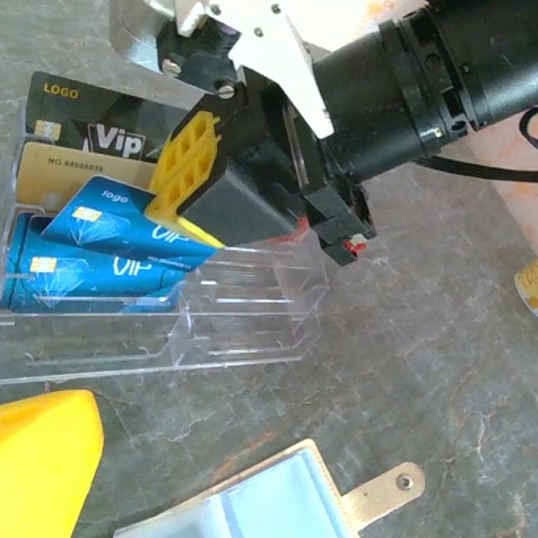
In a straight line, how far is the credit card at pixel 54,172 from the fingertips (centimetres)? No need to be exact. about 22 centimetres
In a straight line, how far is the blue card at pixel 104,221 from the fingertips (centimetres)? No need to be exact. about 19 centimetres
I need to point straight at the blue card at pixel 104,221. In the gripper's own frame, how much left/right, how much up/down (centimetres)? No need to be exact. left: 12 centimetres, down: 3 centimetres
